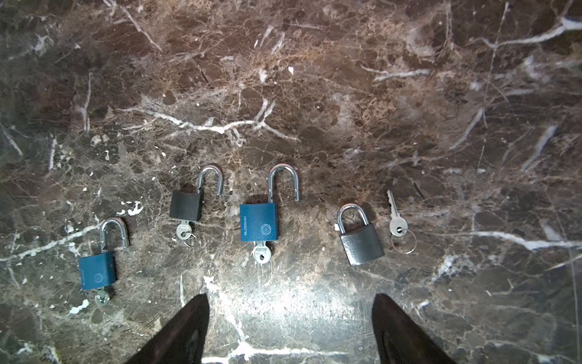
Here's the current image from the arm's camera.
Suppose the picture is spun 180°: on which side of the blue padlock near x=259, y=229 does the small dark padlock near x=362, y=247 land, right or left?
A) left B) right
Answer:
A)
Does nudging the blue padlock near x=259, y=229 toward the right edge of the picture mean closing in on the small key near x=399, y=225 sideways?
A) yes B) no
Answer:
A)
